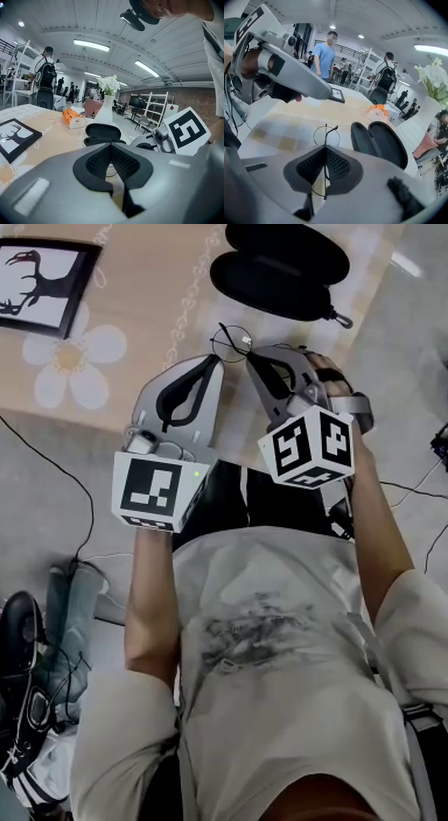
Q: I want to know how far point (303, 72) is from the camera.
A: 2.8 inches.
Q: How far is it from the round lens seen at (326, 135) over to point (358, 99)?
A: 16.9 inches.
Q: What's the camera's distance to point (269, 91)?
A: 3.6 inches.
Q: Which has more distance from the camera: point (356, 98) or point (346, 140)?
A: Point (356, 98).
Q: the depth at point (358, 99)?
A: 20.0 inches.
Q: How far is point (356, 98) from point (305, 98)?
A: 15.8 inches.
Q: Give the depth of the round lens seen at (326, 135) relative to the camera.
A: 6.4 inches.
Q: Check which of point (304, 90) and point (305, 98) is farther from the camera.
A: Point (305, 98).
